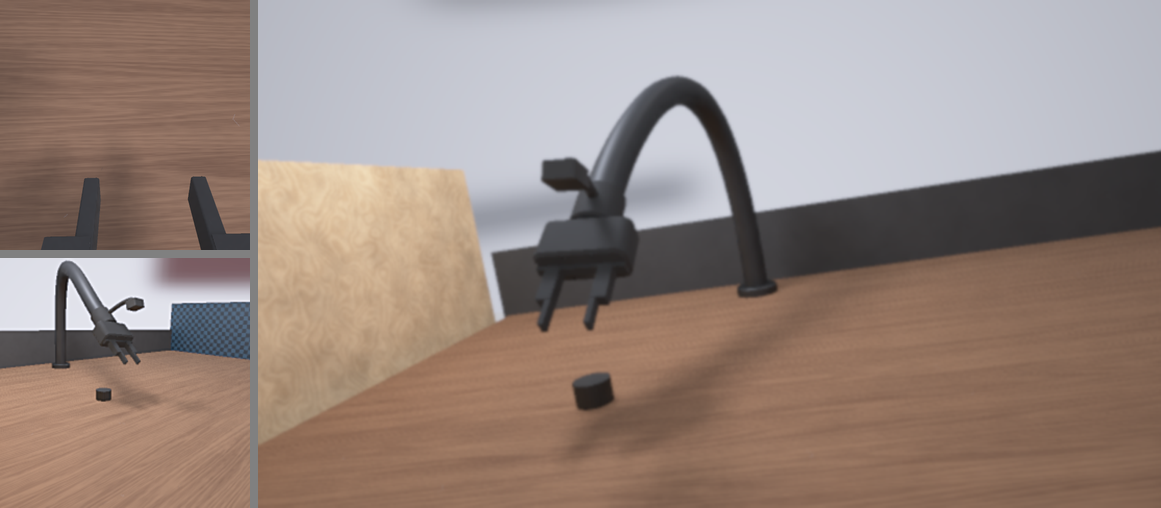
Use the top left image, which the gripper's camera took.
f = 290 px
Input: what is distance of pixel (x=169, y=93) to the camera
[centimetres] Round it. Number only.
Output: 29
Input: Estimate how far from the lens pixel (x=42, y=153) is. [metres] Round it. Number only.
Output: 0.26
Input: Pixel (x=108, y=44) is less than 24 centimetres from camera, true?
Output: No
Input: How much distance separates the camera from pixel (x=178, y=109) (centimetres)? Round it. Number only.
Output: 29
